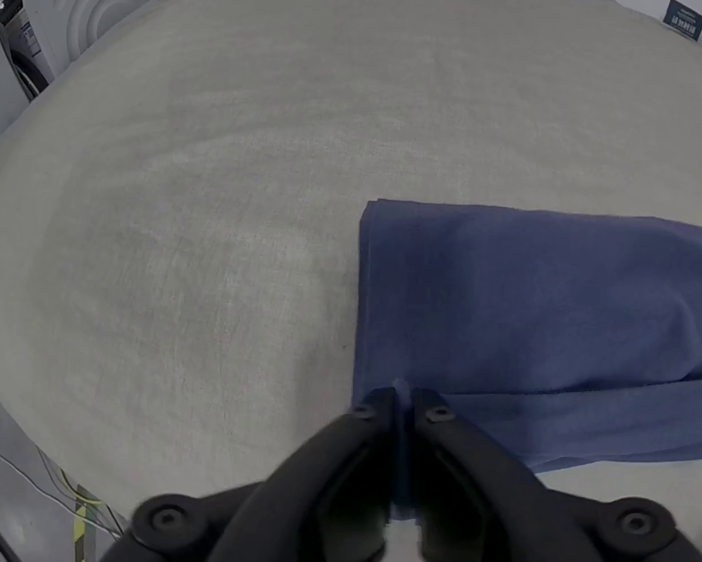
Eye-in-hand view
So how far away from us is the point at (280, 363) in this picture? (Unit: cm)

13.6

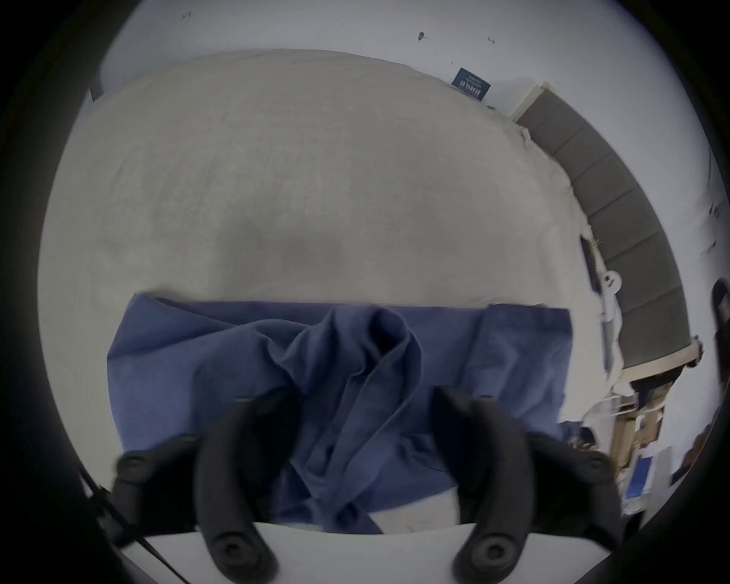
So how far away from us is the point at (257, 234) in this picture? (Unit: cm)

14.6

